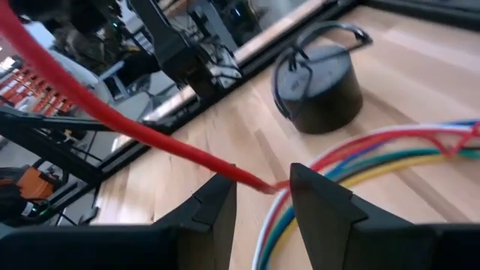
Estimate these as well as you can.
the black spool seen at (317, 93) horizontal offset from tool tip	right: 8 centimetres
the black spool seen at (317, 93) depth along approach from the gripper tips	19 centimetres
